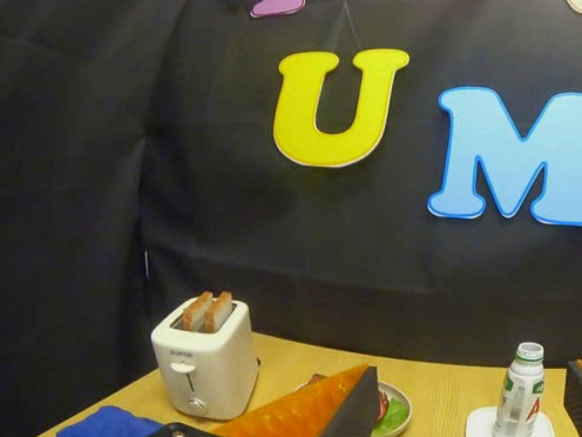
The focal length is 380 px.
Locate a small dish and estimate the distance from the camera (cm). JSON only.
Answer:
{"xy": [394, 415], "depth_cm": 49.3}

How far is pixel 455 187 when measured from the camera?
0.66 metres

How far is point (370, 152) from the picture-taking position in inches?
29.19

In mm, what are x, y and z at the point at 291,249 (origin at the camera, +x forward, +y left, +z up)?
(825, 0, -74)

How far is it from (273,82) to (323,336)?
0.65 meters

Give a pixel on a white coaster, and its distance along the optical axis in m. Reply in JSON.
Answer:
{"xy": [486, 432], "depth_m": 0.431}

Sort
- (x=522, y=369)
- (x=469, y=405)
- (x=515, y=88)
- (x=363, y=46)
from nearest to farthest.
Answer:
(x=522, y=369)
(x=469, y=405)
(x=515, y=88)
(x=363, y=46)

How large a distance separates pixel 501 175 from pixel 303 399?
0.64 meters

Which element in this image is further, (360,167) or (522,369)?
(360,167)

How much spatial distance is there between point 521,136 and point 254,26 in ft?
2.44

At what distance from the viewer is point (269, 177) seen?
85.1cm

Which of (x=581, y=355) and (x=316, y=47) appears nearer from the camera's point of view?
(x=581, y=355)

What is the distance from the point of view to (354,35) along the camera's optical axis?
0.77m

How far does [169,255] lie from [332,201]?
0.51 meters

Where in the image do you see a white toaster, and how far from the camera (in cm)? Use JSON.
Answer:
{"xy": [203, 356], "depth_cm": 50.8}

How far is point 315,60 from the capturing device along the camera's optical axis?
0.81 metres

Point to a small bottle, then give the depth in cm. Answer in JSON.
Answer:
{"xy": [521, 391], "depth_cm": 38.3}

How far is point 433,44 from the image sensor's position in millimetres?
686

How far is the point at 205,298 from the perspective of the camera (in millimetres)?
625

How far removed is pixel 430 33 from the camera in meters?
0.69

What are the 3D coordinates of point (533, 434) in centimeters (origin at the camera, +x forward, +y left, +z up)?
(40.0, -30.6, -37.6)

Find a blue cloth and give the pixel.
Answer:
(101, 435)
